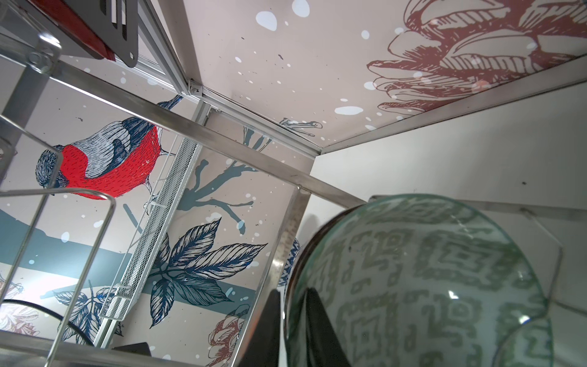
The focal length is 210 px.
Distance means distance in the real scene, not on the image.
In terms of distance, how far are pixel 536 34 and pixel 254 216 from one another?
618mm

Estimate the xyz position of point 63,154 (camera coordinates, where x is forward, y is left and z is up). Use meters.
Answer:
(0.525, 0.585, 0.061)

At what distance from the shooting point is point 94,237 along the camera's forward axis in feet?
1.788

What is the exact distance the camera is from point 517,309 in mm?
98

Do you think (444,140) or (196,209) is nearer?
(444,140)

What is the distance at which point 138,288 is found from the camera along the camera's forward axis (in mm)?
507

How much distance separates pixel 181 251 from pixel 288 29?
0.591 metres

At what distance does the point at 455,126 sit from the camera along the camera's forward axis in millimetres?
227

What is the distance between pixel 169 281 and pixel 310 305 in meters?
0.664

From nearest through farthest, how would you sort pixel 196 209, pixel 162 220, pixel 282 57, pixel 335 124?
pixel 282 57 < pixel 335 124 < pixel 162 220 < pixel 196 209

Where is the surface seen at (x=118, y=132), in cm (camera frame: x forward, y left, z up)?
(55.4, 47.0, 12.1)

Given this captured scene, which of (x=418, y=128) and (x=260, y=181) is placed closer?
(x=418, y=128)

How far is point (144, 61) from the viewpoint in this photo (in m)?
0.535

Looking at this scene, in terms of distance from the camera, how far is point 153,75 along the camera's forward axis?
0.546m

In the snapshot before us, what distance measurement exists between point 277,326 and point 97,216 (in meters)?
0.699

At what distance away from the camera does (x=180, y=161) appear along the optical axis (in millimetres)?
557

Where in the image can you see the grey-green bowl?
[429,270]

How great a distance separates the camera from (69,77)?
0.128m
